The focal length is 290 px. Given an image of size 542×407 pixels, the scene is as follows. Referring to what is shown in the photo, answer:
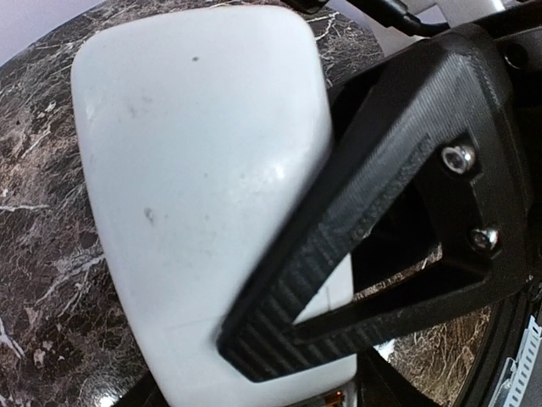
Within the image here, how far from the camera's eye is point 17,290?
0.180m

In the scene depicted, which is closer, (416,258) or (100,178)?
(100,178)

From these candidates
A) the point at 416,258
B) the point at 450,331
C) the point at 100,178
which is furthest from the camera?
the point at 450,331

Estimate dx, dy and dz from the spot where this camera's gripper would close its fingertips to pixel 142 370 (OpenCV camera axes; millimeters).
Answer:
(-93, 70, 88)

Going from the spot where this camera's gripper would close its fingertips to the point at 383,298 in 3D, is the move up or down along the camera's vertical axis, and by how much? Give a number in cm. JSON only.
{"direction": "up", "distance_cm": 3.2}

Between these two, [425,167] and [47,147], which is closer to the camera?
[425,167]

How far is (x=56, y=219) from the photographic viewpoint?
21.1 centimetres

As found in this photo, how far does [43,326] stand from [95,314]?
0.170 feet

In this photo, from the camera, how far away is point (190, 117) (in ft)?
0.168

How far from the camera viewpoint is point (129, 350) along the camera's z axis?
7.27 inches

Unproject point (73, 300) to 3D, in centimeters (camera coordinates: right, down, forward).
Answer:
(-15.2, 7.7, 19.0)

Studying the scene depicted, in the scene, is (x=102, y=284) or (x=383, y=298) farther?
(x=102, y=284)

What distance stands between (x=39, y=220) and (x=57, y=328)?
3.84 inches

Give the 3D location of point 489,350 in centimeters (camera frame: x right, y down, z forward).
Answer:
(25.0, 16.1, 22.5)

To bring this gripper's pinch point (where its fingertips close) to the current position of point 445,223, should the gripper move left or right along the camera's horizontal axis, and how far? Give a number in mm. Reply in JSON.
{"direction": "right", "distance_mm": 41}

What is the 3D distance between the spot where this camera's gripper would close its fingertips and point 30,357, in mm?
218

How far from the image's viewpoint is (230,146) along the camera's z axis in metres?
0.054

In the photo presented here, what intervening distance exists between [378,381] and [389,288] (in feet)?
0.096

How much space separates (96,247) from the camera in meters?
0.211

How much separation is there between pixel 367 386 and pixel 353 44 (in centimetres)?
44.1

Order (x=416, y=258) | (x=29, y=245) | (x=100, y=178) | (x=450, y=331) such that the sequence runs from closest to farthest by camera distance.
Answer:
(x=100, y=178) < (x=416, y=258) < (x=29, y=245) < (x=450, y=331)

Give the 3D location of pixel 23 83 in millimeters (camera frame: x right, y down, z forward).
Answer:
(-309, -155, 262)

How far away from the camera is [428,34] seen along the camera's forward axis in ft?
0.215

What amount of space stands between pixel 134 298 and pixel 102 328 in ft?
0.595

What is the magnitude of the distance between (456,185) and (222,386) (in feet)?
0.230

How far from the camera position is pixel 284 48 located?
0.175 ft

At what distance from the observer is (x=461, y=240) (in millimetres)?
57
